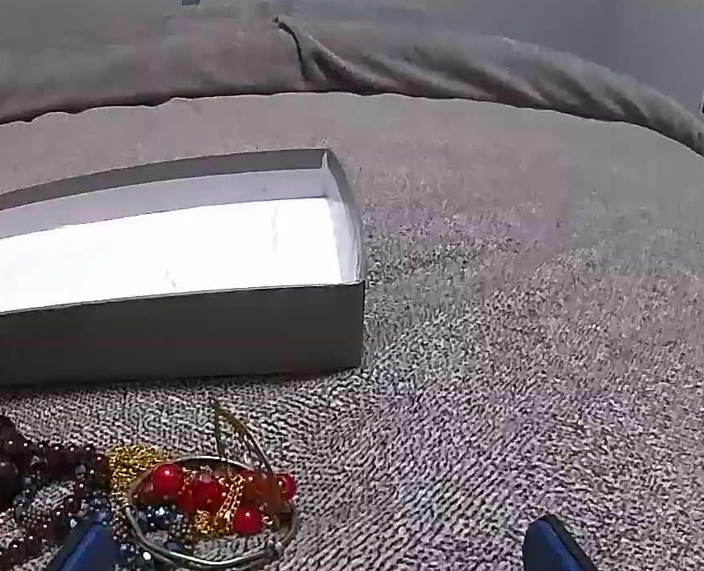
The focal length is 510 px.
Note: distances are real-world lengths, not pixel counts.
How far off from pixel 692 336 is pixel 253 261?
9.10 inches

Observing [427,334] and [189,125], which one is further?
[189,125]

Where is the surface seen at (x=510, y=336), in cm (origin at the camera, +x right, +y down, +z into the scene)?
(6.7, 1.9, 20.6)

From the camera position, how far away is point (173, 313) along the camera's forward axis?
0.538 ft

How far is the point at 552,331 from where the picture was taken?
0.211 meters

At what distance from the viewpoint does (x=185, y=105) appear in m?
0.684

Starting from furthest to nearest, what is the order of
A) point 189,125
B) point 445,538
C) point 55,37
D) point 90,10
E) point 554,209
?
point 90,10 → point 55,37 → point 189,125 → point 554,209 → point 445,538

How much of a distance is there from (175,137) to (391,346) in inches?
17.03

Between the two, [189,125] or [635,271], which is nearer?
[635,271]

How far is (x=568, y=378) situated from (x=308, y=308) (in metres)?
0.103

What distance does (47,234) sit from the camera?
1.036 feet

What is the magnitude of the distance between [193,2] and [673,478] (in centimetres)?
239.1

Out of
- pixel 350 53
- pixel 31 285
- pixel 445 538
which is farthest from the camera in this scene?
pixel 350 53

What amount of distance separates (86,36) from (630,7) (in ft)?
7.210

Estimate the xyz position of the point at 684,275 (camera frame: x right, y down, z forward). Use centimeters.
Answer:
(21.4, -1.8, 27.8)

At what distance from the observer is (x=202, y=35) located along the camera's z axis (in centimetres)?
75.8

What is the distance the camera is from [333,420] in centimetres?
16.1

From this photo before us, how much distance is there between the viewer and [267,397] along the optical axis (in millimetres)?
168

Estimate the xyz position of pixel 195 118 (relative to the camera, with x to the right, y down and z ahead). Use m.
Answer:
(-0.193, -0.222, 0.608)

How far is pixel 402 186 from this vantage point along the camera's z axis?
0.376 metres

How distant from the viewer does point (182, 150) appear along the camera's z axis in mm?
478

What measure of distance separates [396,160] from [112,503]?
1.237 ft

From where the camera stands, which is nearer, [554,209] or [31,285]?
[31,285]
